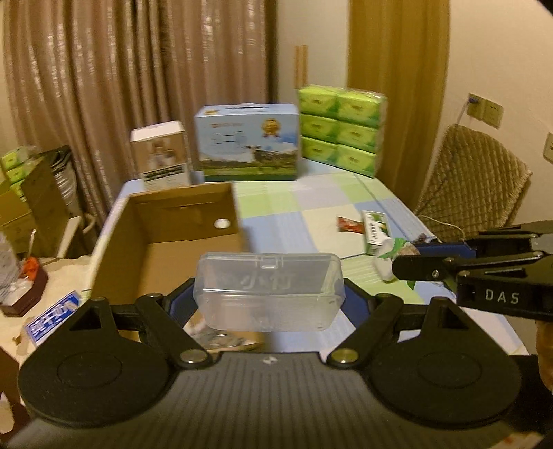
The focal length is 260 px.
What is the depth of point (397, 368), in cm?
5.1
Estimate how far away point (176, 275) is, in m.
0.460
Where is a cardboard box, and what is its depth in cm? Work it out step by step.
Pixel: (246, 141)
Edge pixels: (198, 142), (297, 141)
Apparent size = sqrt((297 - 198)^2 + (142 - 141)^2) = 99 px
True size ≈ 27.3 cm
Depth = focal length * true size / apparent size = 260 * 27.3 / 99 = 71.7 cm
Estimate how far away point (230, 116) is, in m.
0.633
